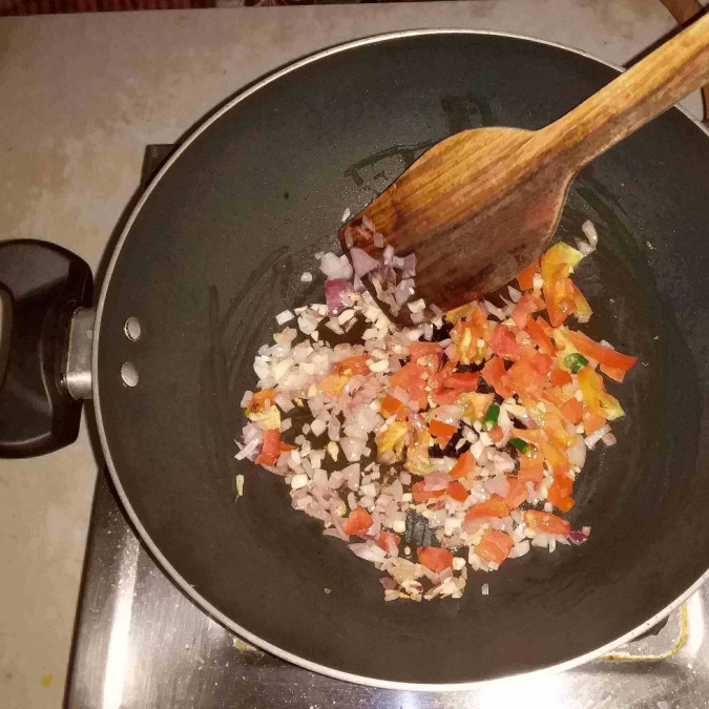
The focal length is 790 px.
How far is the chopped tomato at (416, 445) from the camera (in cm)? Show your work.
Edge pixels: (419, 416), (412, 474)
True size ≈ 2.7 cm
Size in the image = √((419 − 412)² + (474 − 416)²) = 58 px
Distance = focal length × true size ÷ size in the image = 790 × 2.7 ÷ 58 = 36.8 cm
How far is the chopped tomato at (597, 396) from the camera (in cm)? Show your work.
Edge pixels: (579, 369), (614, 420)
True size ≈ 2.8 cm
Size in the image = √((614 − 579)² + (420 − 369)²) = 62 px
Distance = focal length × true size ÷ size in the image = 790 × 2.8 ÷ 62 = 35.7 cm
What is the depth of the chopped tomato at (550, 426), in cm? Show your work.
Edge pixels: (531, 399), (570, 446)
True size ≈ 2.8 cm
Size in the image = √((570 − 531)² + (446 − 399)²) = 61 px
Distance = focal length × true size ÷ size in the image = 790 × 2.8 ÷ 61 = 36.3 cm
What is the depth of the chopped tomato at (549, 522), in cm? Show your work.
Edge pixels: (523, 518), (570, 527)
True size ≈ 2.1 cm
Size in the image = √((570 − 523)² + (527 − 518)²) = 48 px
Distance = focal length × true size ÷ size in the image = 790 × 2.1 ÷ 48 = 34.6 cm
